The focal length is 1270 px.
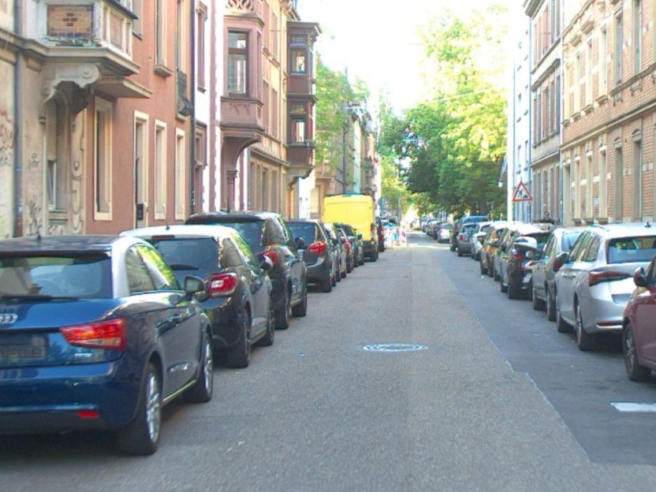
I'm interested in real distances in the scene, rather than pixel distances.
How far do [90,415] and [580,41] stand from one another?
3834cm

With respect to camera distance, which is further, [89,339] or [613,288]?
[613,288]

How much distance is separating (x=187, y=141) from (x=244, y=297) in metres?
21.7

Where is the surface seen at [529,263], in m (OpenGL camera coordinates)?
(3.82, -0.33, -23.94)

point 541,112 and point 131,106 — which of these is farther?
point 541,112

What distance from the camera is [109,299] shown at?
27.3 feet

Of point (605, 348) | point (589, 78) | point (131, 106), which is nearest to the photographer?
point (605, 348)

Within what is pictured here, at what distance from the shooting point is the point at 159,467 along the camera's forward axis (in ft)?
26.4

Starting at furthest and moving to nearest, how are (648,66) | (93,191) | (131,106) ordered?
(648,66) → (131,106) → (93,191)

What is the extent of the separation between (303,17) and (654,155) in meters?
42.5

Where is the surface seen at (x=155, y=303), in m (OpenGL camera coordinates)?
(-1.17, -0.37, -8.83)

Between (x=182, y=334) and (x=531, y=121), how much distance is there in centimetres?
5472

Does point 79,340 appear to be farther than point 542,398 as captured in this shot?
No

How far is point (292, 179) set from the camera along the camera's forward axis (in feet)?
205

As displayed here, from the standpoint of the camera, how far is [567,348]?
15222 mm

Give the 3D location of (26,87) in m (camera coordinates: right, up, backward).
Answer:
(-4.63, 2.34, -20.16)

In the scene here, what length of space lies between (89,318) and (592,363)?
22.2ft

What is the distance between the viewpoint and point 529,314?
21.0m

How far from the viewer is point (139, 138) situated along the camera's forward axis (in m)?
29.5

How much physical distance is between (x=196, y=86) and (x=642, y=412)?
27.6 m

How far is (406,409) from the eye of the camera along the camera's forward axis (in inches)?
395

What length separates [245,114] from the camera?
40922 mm

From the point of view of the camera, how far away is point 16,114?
20000mm
